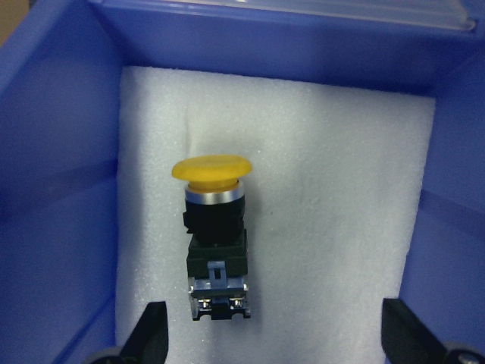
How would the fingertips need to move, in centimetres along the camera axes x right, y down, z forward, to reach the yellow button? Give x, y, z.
-2.8, -6.2, -0.3
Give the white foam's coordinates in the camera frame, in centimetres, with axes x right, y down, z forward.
5.1, -1.7, 19.5
